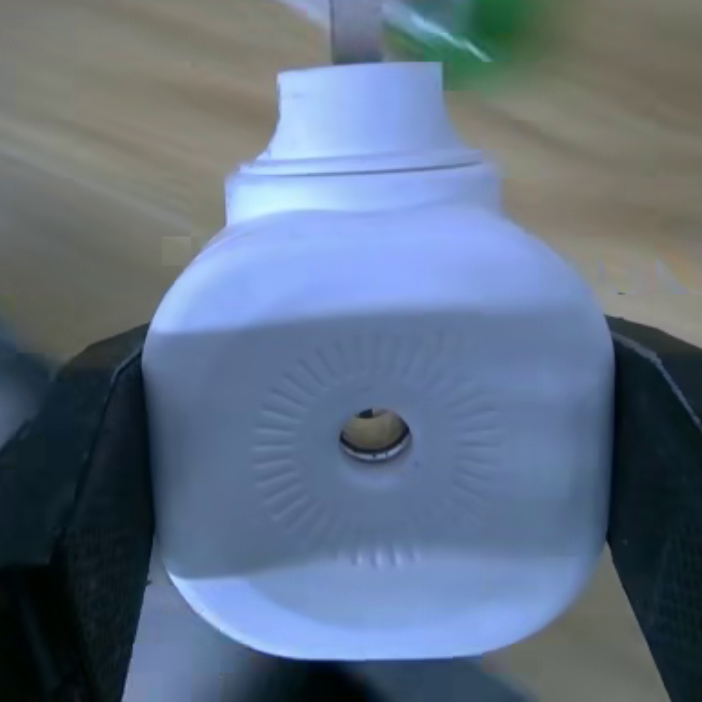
To grasp the mosquito repellent heater, what opening width is needed, in inches?
Answer:
around 2.0 in
Please estimate the real-world length of the mosquito repellent heater, taking its longest visible dimension. Measure in inches.
Answer:
around 3.4 in
